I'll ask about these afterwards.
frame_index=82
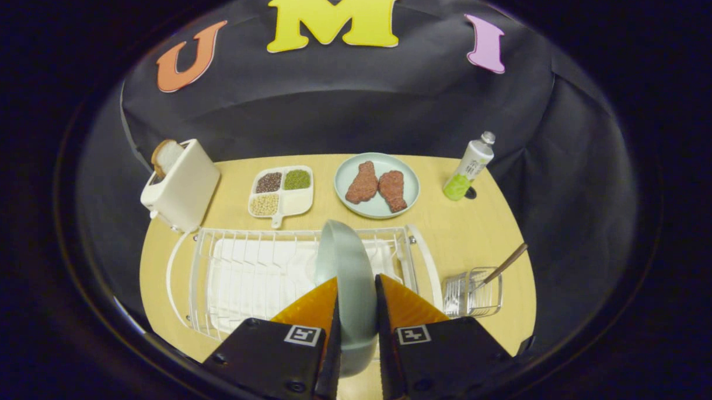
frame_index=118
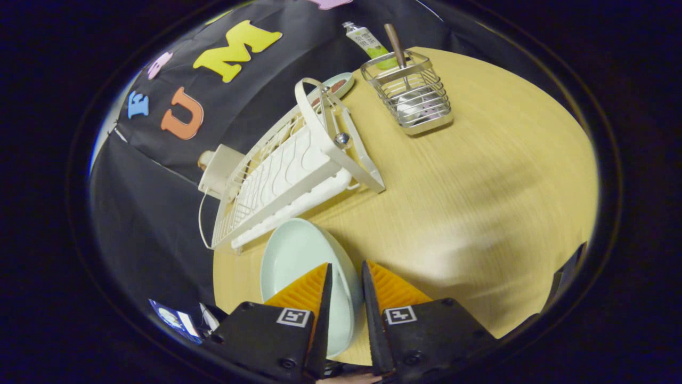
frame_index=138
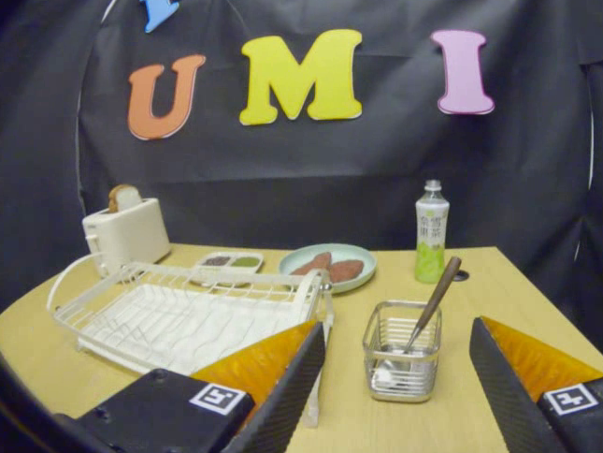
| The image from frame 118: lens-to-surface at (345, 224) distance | 7.4 in |
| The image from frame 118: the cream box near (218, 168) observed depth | 18.3 in |
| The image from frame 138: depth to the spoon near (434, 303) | 10.7 in |
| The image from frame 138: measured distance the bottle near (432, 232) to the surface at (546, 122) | 23.3 in |
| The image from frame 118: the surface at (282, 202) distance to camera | 7.0 in |
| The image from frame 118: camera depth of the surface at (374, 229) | 6.4 in |
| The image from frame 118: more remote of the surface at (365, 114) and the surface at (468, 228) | the surface at (365, 114) |
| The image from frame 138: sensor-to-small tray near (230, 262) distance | 27.5 in |
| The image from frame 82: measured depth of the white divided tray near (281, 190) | 17.2 in |
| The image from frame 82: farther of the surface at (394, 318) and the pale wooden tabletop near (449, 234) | the pale wooden tabletop near (449, 234) |
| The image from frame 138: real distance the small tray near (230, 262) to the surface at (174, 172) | 16.3 in |
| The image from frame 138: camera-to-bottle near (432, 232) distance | 19.3 in |
